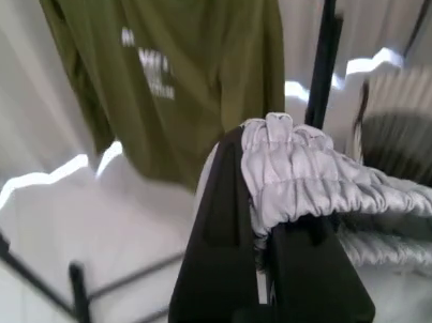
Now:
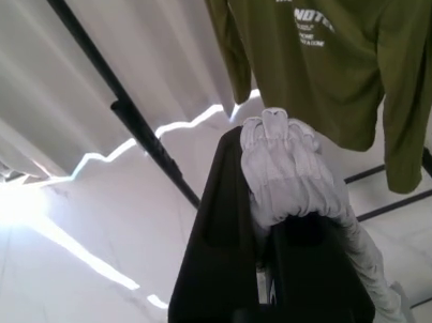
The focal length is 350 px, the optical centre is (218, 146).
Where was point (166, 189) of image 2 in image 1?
hidden
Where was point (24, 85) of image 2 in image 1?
out of view
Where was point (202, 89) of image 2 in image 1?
[63, 139]
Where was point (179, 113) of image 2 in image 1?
[34, 167]
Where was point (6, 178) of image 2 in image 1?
out of view
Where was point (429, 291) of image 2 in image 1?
out of view
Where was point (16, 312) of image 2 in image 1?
out of view
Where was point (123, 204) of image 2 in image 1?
out of view
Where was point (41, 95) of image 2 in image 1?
out of view
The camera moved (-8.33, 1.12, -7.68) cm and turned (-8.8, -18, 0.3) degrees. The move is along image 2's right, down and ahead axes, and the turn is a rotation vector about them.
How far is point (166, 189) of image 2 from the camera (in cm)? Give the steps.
In image 1: hidden, so can't triangulate
Depth by eye ≈ 141.8 cm
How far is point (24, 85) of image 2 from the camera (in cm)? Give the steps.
In image 1: out of view, so can't triangulate
Depth by eye ≈ 126.9 cm
